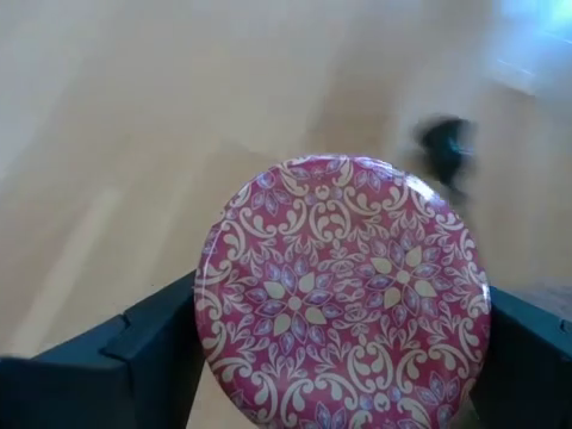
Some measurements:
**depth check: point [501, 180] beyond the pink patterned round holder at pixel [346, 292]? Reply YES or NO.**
YES

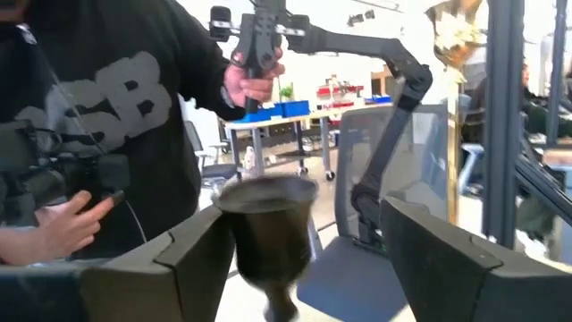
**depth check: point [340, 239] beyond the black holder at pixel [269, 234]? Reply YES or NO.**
YES

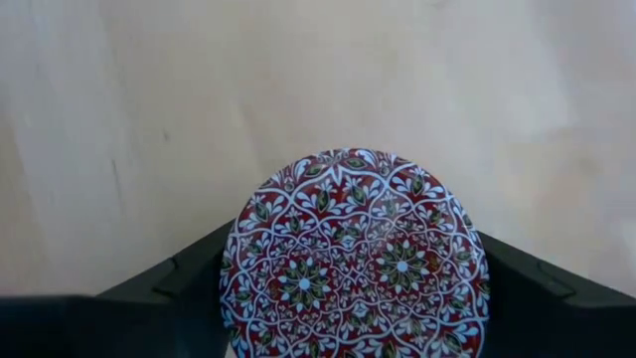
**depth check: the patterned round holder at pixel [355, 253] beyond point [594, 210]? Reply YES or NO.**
NO

